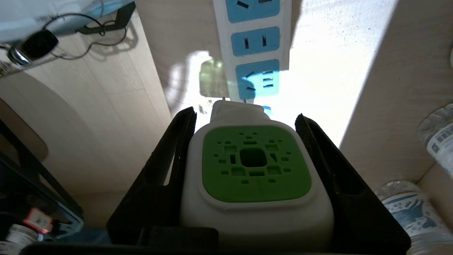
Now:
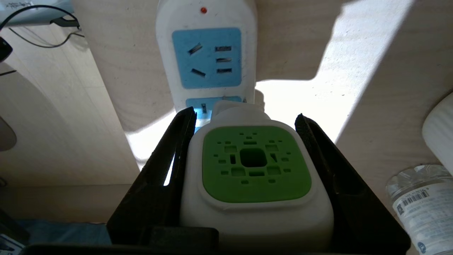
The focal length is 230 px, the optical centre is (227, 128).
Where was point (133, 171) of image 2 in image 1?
hidden
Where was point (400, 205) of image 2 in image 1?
[435, 143]
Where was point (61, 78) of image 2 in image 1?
[85, 88]
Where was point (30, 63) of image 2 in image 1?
[56, 77]
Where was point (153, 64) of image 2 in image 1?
[197, 13]
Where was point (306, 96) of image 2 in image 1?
[335, 33]
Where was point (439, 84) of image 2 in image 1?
out of view
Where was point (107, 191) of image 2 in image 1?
hidden
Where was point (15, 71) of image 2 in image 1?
[44, 85]
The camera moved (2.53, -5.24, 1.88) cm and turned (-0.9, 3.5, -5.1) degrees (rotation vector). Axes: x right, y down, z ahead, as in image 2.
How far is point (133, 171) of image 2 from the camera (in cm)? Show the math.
Same point in image 1: hidden, so can't triangulate
Depth: about 169.3 cm
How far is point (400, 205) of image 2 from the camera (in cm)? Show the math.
Same point in image 1: (435, 143)
Lens distortion: small
With the camera's turn undone = (435, 143) rotated by (0.9, -3.5, 5.1) degrees = (409, 156)
Shift in y = 156 - 205 = -49 px
Pixels from centre = 156 - 128 = 28 px
Depth = (focal length * move down - pixels from centre * move ahead) / shift = (230 * (-5.24) - 28 * 1.88) / (-49) = (-1205.2 - 52.64) / (-49) = -1257.84 / (-49) = 25.7 cm
